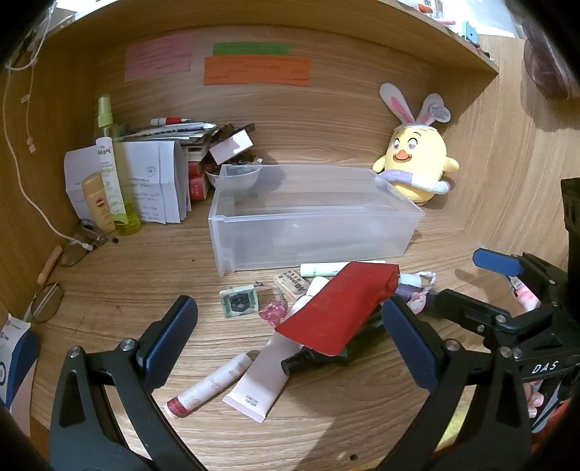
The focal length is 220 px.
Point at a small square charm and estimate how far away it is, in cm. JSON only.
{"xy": [239, 301], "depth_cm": 19.8}
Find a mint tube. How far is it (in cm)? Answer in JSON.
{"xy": [326, 269], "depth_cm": 25.2}
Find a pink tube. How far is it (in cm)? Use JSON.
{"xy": [261, 380], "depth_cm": 14.2}
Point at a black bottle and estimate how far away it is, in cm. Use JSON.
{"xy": [315, 357], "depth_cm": 14.6}
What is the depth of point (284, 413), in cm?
12.9
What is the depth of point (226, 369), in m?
0.144
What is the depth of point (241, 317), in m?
0.204
